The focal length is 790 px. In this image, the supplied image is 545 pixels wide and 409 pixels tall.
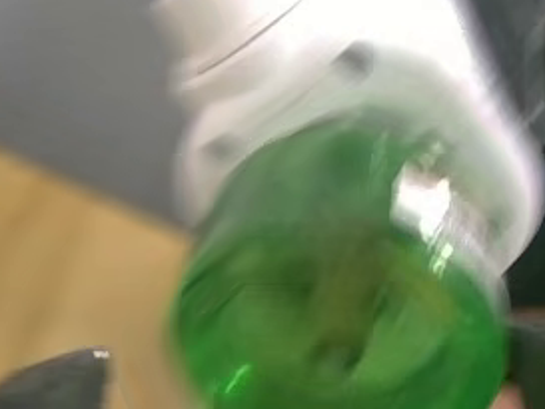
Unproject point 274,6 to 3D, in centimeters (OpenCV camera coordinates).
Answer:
(0.0, -3.1, 13.1)

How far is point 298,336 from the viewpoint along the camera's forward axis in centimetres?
10.7

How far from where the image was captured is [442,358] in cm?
10.3

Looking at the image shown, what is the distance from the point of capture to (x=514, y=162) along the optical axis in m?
0.132

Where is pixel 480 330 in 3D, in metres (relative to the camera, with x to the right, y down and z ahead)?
(0.027, 0.016, 0.102)

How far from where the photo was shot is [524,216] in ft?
0.433

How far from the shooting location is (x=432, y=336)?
0.103 m

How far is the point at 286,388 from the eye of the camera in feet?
0.354

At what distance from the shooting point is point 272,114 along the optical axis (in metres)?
0.129

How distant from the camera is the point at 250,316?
10.7 centimetres

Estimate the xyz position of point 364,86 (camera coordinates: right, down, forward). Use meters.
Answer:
(0.015, -0.018, 0.129)

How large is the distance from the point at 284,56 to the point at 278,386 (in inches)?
2.09

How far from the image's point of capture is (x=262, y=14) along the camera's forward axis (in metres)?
0.130
